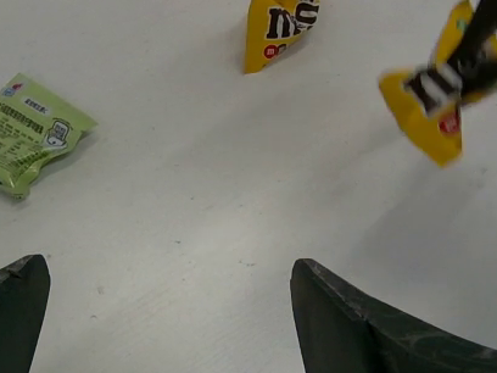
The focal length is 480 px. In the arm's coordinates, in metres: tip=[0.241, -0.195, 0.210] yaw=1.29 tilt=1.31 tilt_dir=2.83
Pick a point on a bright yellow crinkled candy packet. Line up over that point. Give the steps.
Bright yellow crinkled candy packet: at (425, 100)
Going straight down, the gripper lands at: (153, 356)
Gap right in the image ≈ 0.147 m
Gap up in the image ≈ 0.125 m
Image right, in the arm's axes = (cos(yaw), sin(yaw)) = (cos(1.29), sin(1.29)) = (0.277, 0.961)
Image up, in the arm's axes = (-sin(yaw), cos(yaw)) = (-0.961, 0.277)
Move = gap right × image right + gap up × image up = 0.147 × (0.277, 0.961) + 0.125 × (-0.961, 0.277) = (-0.079, 0.176) m
New position = tip + move = (0.241, -0.195) + (-0.079, 0.176) = (0.162, -0.019) m
Distance to move = √((-0.079)² + 0.176²) = 0.193 m
Already lined up (within 0.02 m)? 0.193 ≥ 0.02, so no
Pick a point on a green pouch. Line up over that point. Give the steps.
Green pouch: at (29, 127)
Going straight down, the gripper lands at: (153, 356)
Gap right in the image ≈ -0.104 m
Gap up in the image ≈ 0.172 m
Image right, in the arm's axes = (cos(yaw), sin(yaw)) = (cos(1.29), sin(1.29)) = (0.277, 0.961)
Image up, in the arm's axes = (-sin(yaw), cos(yaw)) = (-0.961, 0.277)
Move = gap right × image right + gap up × image up = -0.104 × (0.277, 0.961) + 0.172 × (-0.961, 0.277) = (-0.194, -0.052) m
New position = tip + move = (0.241, -0.195) + (-0.194, -0.052) = (0.047, -0.247) m
Distance to move = √((-0.194)² + (-0.052)²) = 0.201 m
Already lined up (within 0.02 m)? 0.201 ≥ 0.02, so no
